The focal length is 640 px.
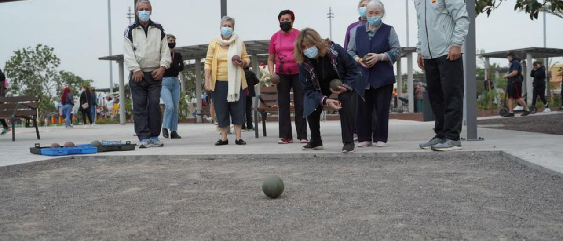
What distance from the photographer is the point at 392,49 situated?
702 cm

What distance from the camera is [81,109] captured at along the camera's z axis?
21.4 meters

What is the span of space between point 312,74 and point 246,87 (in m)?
2.01

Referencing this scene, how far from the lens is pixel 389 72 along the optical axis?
6.93m

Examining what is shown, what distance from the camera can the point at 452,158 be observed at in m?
5.98

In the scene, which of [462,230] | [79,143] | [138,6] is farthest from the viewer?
[79,143]

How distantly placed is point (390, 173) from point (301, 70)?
183cm

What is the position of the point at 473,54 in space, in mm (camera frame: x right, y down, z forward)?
(2289, -786, 7617)

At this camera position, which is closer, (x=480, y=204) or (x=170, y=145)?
(x=480, y=204)

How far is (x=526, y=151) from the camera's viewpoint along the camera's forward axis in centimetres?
595

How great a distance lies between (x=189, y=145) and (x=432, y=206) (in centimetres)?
506

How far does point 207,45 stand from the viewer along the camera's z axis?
23078mm

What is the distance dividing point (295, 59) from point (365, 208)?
298cm

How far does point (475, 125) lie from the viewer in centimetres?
771

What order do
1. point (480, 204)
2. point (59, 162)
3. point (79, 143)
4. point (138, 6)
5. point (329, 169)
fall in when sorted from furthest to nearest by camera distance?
point (79, 143) > point (138, 6) > point (59, 162) > point (329, 169) > point (480, 204)

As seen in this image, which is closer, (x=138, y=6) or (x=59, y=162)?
(x=59, y=162)

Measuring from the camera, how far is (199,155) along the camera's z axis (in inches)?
261

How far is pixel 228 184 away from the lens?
488cm

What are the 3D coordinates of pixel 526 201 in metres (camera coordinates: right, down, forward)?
(1.49, 0.49, 3.87)

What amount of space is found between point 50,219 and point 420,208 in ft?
7.06

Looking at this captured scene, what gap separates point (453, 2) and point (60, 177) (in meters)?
4.09

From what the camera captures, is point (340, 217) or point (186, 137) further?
point (186, 137)

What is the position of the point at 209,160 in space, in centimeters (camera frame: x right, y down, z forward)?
(-73, 41, 645)
